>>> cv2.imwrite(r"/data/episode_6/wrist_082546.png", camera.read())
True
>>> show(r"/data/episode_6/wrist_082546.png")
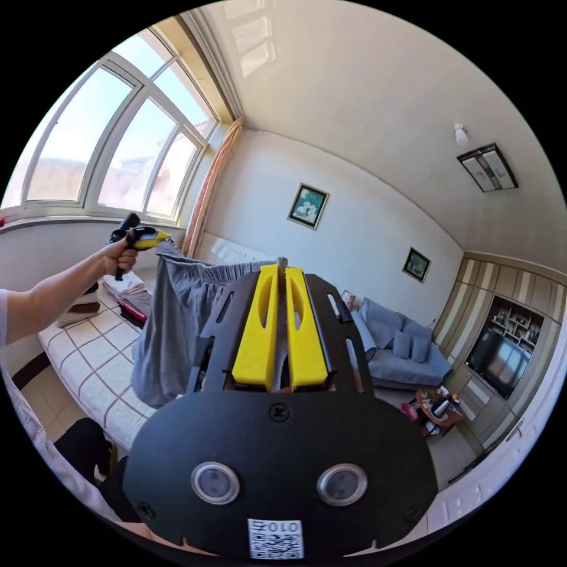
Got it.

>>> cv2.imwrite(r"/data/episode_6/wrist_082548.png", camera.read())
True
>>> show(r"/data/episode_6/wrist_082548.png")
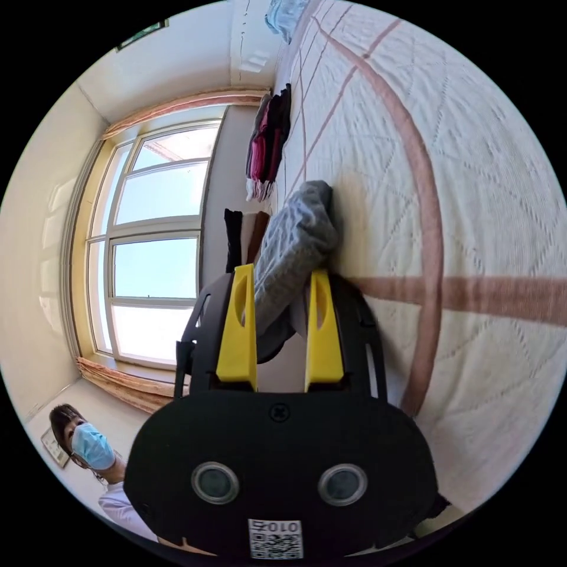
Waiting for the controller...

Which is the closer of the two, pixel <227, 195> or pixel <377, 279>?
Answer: It's pixel <377, 279>.
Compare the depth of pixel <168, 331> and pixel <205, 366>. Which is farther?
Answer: Pixel <168, 331>.
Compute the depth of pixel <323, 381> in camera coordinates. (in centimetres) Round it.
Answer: Depth: 6 cm.
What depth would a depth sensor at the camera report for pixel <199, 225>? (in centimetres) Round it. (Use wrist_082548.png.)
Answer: About 132 cm.
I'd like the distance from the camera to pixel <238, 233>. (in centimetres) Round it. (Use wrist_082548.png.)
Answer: The camera is 78 cm from pixel <238, 233>.
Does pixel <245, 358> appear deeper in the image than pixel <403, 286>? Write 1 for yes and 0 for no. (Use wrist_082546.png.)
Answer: 0
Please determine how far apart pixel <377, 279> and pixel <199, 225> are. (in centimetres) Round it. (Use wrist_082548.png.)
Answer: I'd say 159 cm.
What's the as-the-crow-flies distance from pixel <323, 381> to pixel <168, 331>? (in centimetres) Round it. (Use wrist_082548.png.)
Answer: Estimated: 179 cm.
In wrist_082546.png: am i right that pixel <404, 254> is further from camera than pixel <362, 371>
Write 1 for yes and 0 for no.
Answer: 1
